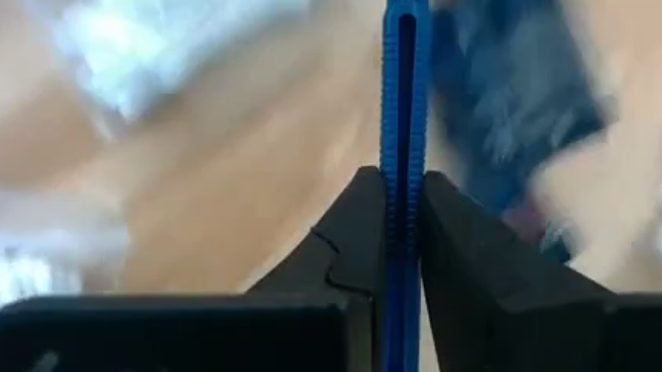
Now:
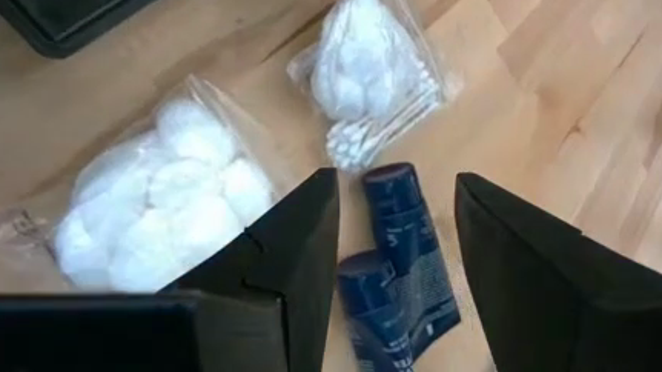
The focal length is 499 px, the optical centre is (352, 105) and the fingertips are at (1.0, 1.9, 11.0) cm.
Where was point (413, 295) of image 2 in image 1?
[529, 59]
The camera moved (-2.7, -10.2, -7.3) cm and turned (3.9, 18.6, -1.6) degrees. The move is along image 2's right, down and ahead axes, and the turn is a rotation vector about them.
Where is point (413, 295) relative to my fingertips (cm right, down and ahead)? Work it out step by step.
Same point in image 1: (529, 59)
Lens distortion: small
Corrected for the turn = (529, 59) rotated by (-3.9, -18.6, 1.6) degrees = (360, 97)
Parallax in y = 97 - 295 = -198 px
Pixels from centre = 97 - 105 = -8 px
Depth = (focal length * move down - pixels from centre * move ahead) / parallax = (499 * (-10.2) - (-8) * (-7.3)) / (-198) = (-5089.8 - 58.4) / (-198) = -5148.2 / (-198) = 26.0 cm
Right of the camera = (x - centre x) * depth / focal length = (413 - 352) * 26.0 / 499 = 3.2 cm
Down from the camera = (y - centre y) * depth / focal length = (295 - 105) * 26.0 / 499 = 9.9 cm
From the fingertips = (right, down, depth) - fingertips = (3.2, 9.9, 26.0) - (1.0, 1.9, 11.0) = (2.2, 8.0, 15.0) cm
Between the fingers? no
